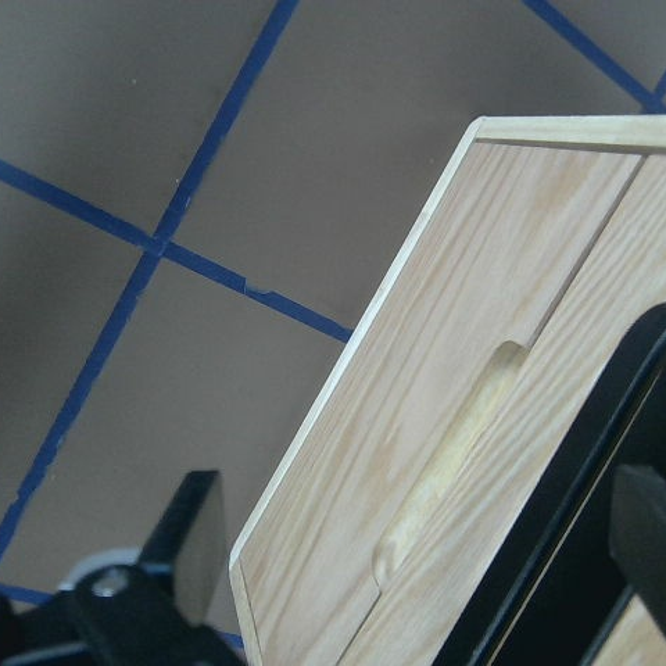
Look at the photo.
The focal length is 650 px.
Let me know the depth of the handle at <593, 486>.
17.7 centimeters
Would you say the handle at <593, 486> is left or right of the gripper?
right
